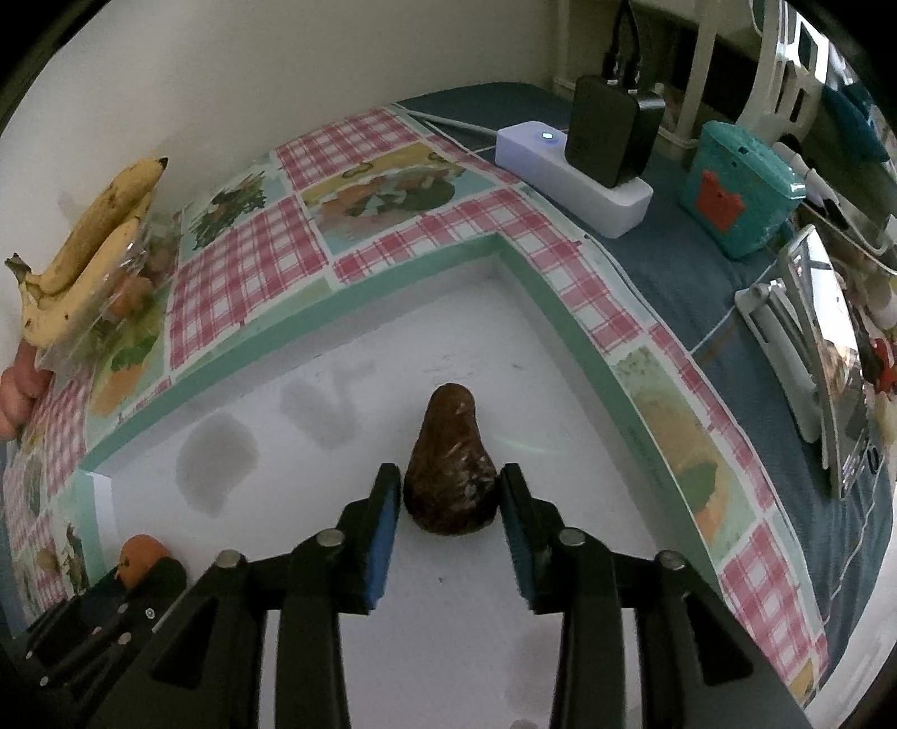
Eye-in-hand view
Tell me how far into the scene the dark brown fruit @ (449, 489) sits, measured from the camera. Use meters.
0.105
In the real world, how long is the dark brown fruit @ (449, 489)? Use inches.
2.1
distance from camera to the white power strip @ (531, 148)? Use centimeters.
19.0
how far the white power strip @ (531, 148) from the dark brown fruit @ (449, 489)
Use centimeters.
22.1
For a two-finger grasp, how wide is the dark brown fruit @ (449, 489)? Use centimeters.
2.6
